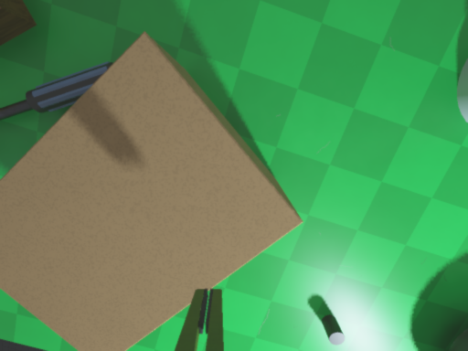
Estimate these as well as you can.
Prompt: need to line the fingers up with the cap, which way, left or right?
1. right
2. left
Response: 1. right

Prompt: What planar nudge makes the fingers point straight at the screwdriver?
1. 5.1 inches to the right, then 3.8 inches up
2. 5.1 inches to the left, then 3.8 inches down
3. 5.1 inches to the right, then 3.8 inches down
4. 5.1 inches to the left, then 3.8 inches up
Response: 4. 5.1 inches to the left, then 3.8 inches up

Prompt: Based on the hand-eye camera, up or down to aim at the box at (133, 206)?
1. up
2. down
Response: 1. up

